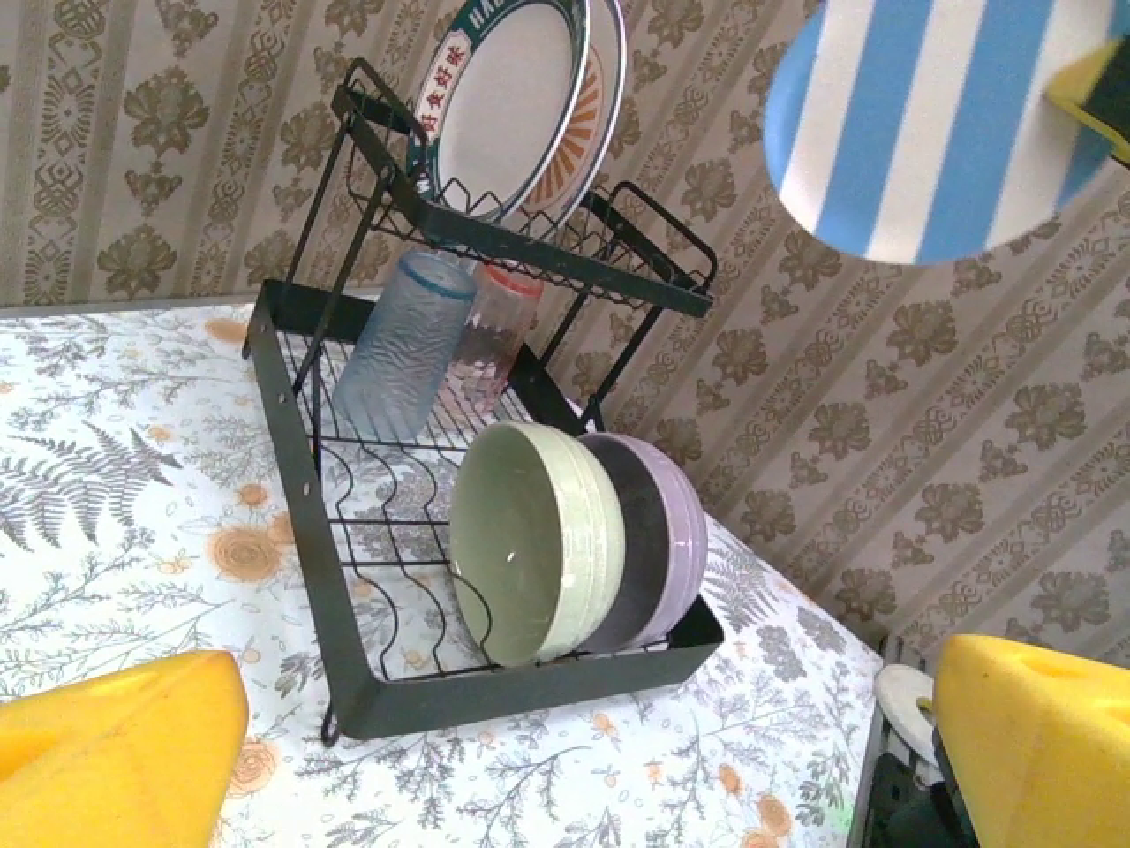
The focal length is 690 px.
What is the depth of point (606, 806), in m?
0.431
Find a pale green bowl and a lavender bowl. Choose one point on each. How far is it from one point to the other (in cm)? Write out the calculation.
Pale green bowl: at (535, 507), depth ≈ 48.3 cm
Lavender bowl: at (664, 520), depth ≈ 43.2 cm
Offset across the image ≈ 8.3 cm
Depth offset = 48.3 - 43.2 = 5.1 cm
Straight-line distance = √(offset across the image² + depth offset²) = √(8.3² + 5.1²) = 9.7 cm
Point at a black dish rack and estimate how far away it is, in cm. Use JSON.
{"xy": [378, 575], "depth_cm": 48.6}
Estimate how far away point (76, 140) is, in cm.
50.7
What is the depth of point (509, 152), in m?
0.451
